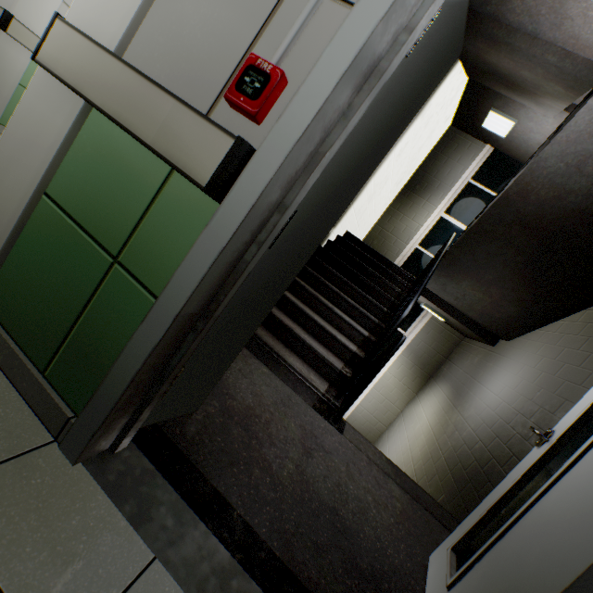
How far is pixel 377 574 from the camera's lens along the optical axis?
1.40m

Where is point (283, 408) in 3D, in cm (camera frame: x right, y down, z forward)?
(-9, 82, 219)

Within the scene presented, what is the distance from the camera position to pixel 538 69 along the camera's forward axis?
286 centimetres

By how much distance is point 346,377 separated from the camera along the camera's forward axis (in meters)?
2.70

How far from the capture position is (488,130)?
229 inches

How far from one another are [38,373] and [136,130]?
0.90m

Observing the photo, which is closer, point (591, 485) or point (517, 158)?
point (591, 485)

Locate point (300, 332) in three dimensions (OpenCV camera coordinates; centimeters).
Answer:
(4, 35, 295)

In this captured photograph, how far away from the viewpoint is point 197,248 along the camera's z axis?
2.87 feet

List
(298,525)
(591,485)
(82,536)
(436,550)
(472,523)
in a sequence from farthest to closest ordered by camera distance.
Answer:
1. (436,550)
2. (472,523)
3. (298,525)
4. (591,485)
5. (82,536)

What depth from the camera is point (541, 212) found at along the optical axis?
2928 millimetres

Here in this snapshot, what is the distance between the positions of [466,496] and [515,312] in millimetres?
2396

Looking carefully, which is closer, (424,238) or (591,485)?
(591,485)

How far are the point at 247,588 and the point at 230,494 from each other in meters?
0.32

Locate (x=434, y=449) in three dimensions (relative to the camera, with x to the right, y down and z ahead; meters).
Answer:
(1.88, 2.09, 4.05)

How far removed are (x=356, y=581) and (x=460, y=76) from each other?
20.6 feet

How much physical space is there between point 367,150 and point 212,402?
4.97ft

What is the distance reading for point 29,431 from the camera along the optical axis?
3.19 ft

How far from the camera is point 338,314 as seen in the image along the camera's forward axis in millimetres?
3342

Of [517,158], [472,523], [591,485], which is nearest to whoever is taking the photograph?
[591,485]

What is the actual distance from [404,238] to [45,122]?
257 inches

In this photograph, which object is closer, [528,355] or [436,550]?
[436,550]

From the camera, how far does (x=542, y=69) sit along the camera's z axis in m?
2.80
